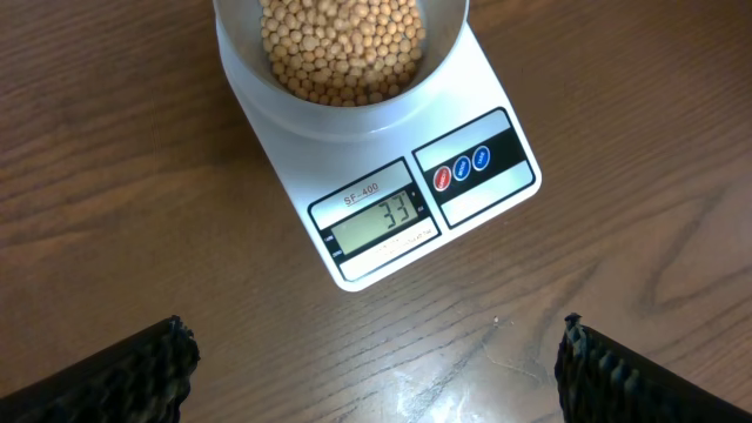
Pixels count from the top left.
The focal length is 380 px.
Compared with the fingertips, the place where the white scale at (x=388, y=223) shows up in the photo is higher.
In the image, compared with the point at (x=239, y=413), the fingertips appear higher.
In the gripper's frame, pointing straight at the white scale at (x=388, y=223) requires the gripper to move down.
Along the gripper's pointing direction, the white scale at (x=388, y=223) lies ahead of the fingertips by 5.5 inches.
